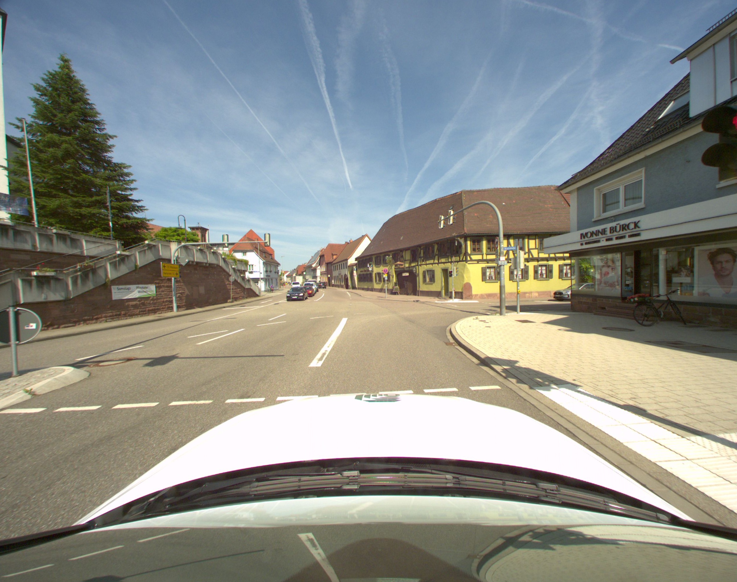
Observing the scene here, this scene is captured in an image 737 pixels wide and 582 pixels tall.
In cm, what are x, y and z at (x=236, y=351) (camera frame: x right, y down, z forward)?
(-342, 154, 687)

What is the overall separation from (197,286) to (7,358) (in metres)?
18.7

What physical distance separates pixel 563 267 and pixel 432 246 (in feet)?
44.5

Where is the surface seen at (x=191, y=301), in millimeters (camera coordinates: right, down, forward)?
(-15740, 1004, 23796)

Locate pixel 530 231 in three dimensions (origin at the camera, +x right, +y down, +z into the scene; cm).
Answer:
(1576, -573, 2779)

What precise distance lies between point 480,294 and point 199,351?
2487 centimetres

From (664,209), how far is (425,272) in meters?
23.3

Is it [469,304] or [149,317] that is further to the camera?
[469,304]

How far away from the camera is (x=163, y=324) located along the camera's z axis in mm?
14173

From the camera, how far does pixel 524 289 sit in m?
28.3

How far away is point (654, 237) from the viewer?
890cm

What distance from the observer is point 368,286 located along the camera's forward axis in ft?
153

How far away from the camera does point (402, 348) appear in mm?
7128

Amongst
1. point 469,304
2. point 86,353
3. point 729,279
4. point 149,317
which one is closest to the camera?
point 86,353

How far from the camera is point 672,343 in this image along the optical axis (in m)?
6.36

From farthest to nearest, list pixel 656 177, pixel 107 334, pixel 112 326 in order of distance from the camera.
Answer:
pixel 112 326, pixel 107 334, pixel 656 177

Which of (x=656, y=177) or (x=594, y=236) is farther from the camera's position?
(x=594, y=236)

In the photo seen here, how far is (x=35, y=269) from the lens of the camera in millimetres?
14453

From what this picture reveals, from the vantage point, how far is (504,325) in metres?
9.98

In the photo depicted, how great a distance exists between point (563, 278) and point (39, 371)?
35.0 metres

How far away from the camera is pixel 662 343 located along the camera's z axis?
6360 mm

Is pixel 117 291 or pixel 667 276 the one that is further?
pixel 117 291

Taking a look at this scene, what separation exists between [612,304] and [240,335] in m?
14.9
